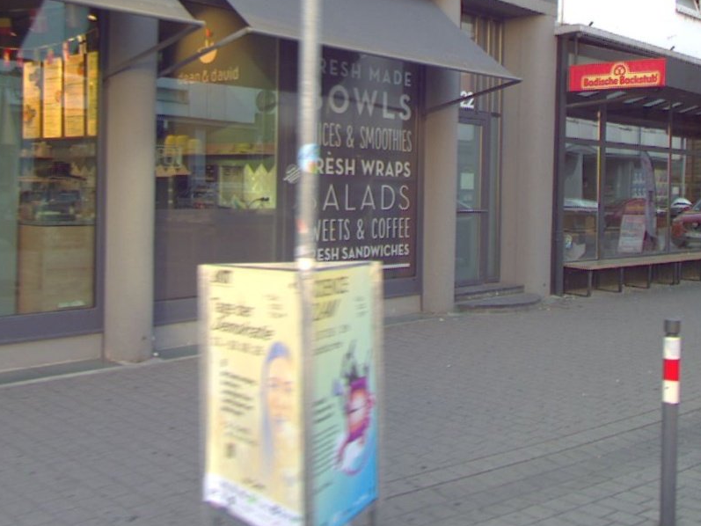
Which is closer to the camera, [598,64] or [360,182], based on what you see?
[360,182]

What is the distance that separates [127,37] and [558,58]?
275 inches

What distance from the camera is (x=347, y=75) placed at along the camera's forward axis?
9.66m

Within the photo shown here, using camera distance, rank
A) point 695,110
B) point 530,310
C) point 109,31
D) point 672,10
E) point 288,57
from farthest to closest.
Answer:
point 695,110 → point 672,10 → point 530,310 → point 288,57 → point 109,31

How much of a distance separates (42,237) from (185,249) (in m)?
5.35

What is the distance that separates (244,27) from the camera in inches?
264

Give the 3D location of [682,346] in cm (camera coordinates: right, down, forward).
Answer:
(328, 78, 902)

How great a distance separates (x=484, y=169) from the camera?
12058 mm

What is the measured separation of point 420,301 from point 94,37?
5.16 metres

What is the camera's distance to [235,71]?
10114 mm

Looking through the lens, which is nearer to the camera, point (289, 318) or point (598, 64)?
point (289, 318)

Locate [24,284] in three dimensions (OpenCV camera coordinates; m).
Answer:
(-4.84, 0.31, 12.73)

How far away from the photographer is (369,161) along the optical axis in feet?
33.1

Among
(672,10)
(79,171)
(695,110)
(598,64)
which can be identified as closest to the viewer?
(598,64)

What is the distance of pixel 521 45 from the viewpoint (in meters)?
12.1

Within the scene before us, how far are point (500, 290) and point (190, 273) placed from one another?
4.95 metres

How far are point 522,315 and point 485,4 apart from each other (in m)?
4.07

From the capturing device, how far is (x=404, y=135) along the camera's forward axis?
10.5m

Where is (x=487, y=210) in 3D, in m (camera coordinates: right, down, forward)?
(1.89, -0.71, 12.20)

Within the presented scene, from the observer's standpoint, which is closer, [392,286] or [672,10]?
[392,286]

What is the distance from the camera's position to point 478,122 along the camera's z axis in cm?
1194

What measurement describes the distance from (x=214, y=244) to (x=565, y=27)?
6374 millimetres

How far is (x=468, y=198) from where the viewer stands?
11887 mm
